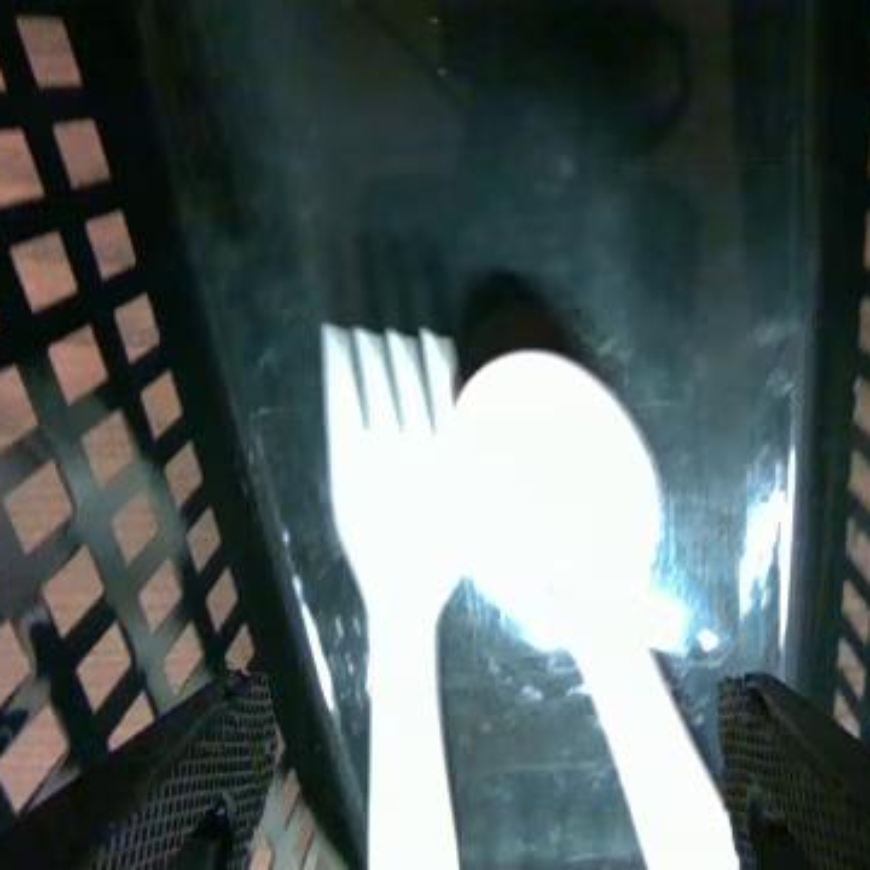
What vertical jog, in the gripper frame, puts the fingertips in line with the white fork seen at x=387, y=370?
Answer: up by 0.9 in
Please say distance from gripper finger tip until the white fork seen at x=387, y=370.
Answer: 2.4 in
